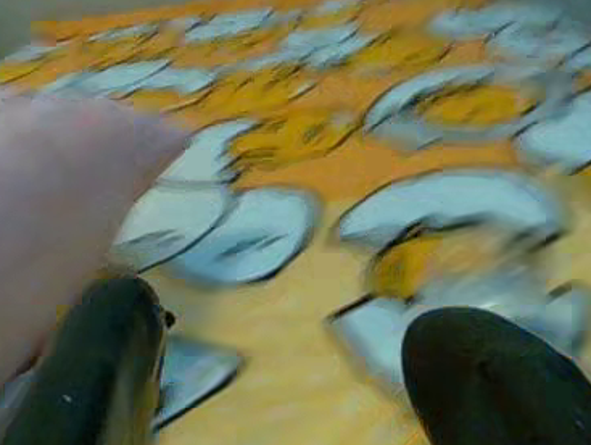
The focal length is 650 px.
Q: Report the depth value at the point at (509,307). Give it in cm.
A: Approximately 34.1 centimeters.
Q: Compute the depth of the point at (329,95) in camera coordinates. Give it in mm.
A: Looks like 711 millimeters.
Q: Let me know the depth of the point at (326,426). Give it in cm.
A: It's about 28.8 centimeters away.
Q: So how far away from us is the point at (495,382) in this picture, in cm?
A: Looks like 7.9 centimeters.
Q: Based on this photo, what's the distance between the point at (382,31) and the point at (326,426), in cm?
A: Somewhere around 71.3 centimeters.
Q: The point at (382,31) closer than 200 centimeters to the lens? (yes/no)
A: yes
